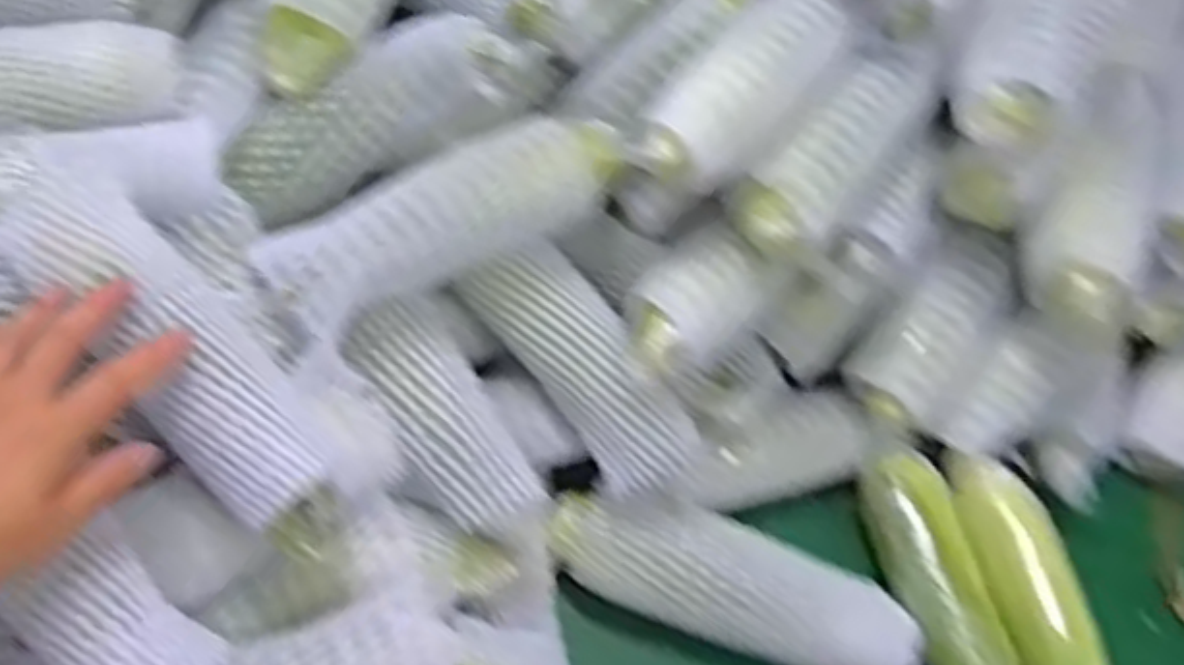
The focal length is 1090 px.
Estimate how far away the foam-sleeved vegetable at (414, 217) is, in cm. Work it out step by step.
Opposite edges: (271, 303), (616, 134)
Actual span ≈ 23.1 cm
Span in the image = √((616 − 271)² + (303 − 134)²) = 384 px
Distance from the camera = focal length × actual span / span in the image = 1090 × 23.1 / 384 = 65.6 cm
